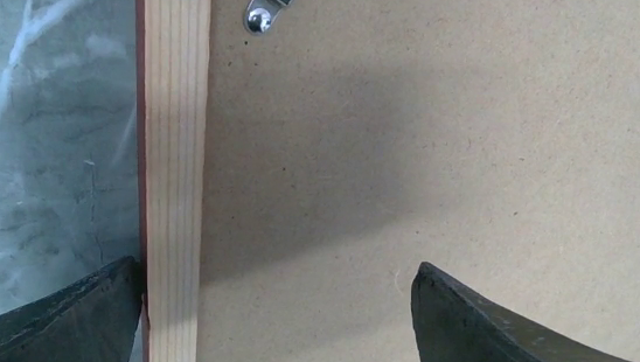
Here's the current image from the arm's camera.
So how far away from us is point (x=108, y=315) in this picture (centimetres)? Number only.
11.5
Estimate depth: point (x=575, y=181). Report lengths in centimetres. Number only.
21.9
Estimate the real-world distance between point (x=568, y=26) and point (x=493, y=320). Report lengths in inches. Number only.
5.0
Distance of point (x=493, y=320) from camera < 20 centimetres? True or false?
True
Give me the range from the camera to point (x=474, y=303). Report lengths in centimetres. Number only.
10.7
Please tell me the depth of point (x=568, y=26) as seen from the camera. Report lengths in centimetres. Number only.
18.0
